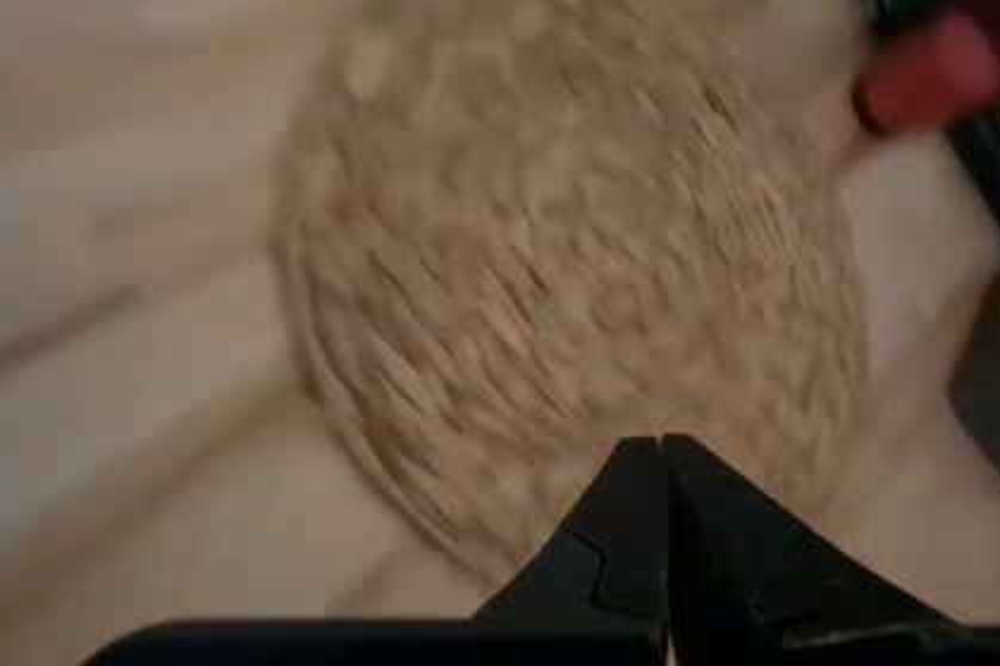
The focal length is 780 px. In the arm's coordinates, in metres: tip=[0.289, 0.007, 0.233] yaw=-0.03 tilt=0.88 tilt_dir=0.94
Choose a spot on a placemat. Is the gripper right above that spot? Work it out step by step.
Placemat: pixel (571, 261)
Spot straight below the gripper: (270, 563)
Gap right in the image ≈ 0.123 m
Gap up in the image ≈ 0.153 m
Image right, in the arm's axes = (cos(yaw), sin(yaw)) = (cos(-0.03), sin(-0.03)) = (1.000, -0.030)
Image up, in the arm's axes = (-sin(yaw), cos(yaw)) = (0.030, 1.000)
Move = gap right * image right + gap up * image up = 0.123 * (1.000, -0.030) + 0.153 * (0.030, 1.000) = (0.128, 0.149) m
Target = tip + move = (0.289, 0.007) + (0.128, 0.149) = (0.417, 0.156) m
Distance to move = sqrt(0.128^2 + 0.149^2) = 0.196 m
Lined up (within 0.02 m)? 0.196 >= 0.02, so no
